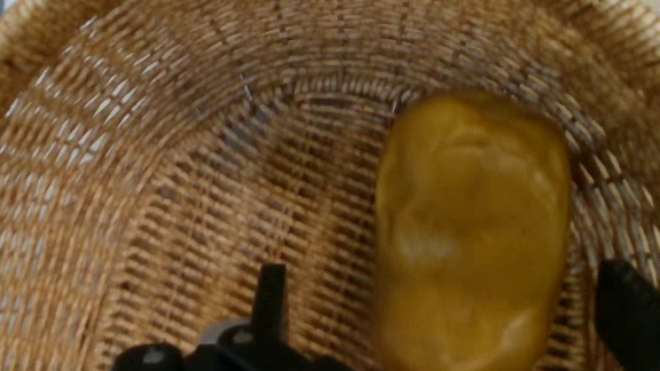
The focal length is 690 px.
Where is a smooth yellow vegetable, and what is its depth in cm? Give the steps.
Pixel: (470, 239)
Edge pixels: (376, 239), (568, 246)
Size in pixels = sqrt((568 - 376)**2 + (246 - 239)**2) = 192 px
Physical size ~ 5.2 cm
Distance = focal length * physical size / size in pixels = 690 * 5.2 / 192 = 18.7 cm
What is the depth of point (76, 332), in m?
0.265
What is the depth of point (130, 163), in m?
0.260
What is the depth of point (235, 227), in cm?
25.9
